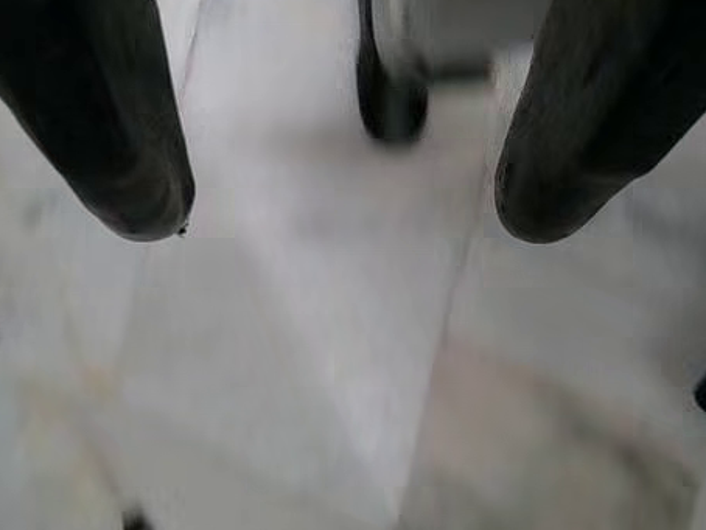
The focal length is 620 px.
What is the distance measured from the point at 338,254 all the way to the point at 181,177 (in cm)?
51.6

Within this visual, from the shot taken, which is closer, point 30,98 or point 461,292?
point 30,98

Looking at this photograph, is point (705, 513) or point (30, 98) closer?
point (30, 98)

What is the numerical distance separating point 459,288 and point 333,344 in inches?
5.32

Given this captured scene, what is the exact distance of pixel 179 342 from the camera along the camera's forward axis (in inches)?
23.88

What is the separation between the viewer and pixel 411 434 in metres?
0.62

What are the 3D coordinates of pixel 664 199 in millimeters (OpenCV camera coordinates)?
(311, -65, 635)

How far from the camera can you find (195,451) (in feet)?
1.99

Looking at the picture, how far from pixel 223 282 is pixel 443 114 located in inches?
10.68

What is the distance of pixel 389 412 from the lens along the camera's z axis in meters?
0.62

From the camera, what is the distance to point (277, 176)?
24.01 inches

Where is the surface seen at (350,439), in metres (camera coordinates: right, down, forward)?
(-0.002, 0.171, 0.615)

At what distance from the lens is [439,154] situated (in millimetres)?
621

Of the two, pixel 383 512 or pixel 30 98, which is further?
pixel 383 512

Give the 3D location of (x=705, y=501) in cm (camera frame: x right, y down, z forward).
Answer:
(35.9, 24.1, 64.5)

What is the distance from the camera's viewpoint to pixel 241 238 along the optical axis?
0.61m

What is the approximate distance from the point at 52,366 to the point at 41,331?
35mm

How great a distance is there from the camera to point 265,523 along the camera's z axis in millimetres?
609

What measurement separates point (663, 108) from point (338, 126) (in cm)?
55.9

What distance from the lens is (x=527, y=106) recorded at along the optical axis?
0.305ft

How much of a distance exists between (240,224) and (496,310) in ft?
0.87
